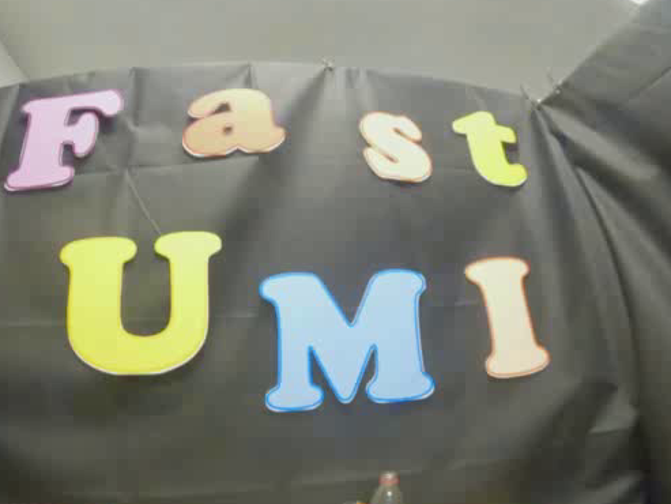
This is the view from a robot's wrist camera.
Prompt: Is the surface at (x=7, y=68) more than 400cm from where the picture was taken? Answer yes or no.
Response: No.

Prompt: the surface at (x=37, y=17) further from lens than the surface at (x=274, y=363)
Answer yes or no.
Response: Yes.

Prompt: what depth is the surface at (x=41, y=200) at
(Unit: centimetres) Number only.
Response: 88

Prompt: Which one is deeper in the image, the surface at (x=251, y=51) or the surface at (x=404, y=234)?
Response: surface at (x=251, y=51)

